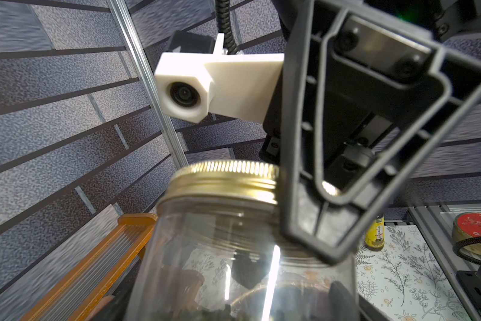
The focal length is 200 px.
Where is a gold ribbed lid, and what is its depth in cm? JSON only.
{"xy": [231, 178], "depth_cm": 5.7}
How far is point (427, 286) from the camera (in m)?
0.441
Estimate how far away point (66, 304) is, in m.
0.287
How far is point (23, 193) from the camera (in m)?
0.387
